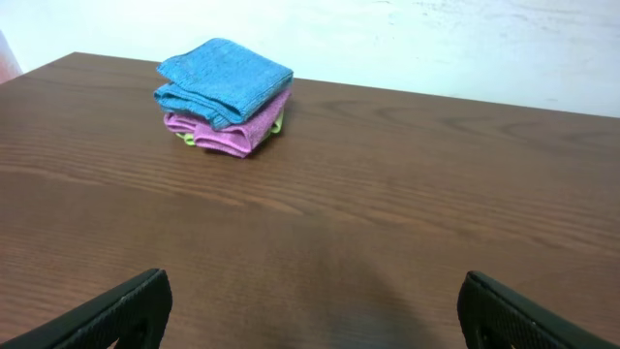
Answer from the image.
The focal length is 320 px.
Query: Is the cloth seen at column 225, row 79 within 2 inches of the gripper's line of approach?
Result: no
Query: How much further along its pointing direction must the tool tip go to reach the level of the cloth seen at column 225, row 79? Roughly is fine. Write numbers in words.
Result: twelve inches
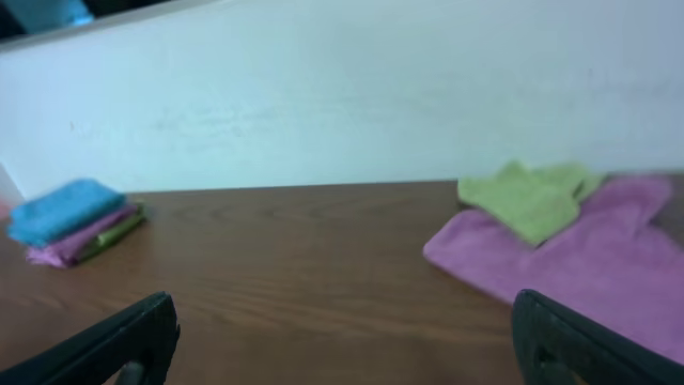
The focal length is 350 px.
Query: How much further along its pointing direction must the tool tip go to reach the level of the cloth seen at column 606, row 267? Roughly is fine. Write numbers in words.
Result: nine inches
